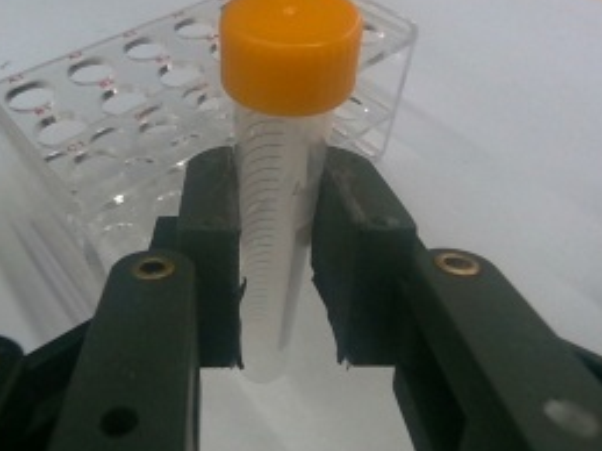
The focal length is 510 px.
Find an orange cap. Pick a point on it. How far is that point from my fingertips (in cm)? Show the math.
Where the fingertips would meet: at (278, 224), depth ≈ 11.2 cm
Orange cap: at (291, 24), depth ≈ 6.2 cm
Ahead = object depth - fingertip depth = 6.2 - 11.2 = -5.0 cm
Right of the fingertips ≈ -0.2 cm
Down from the fingertips ≈ -2.8 cm
Straight-line distance = sqrt(ahead^2 + right^2 + down^2) = sqrt((-5.0)^2 + (-0.2)^2 + (-2.8)^2) = 5.7 cm
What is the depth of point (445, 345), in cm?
6.1
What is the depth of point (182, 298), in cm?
6.3
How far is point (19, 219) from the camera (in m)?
0.231
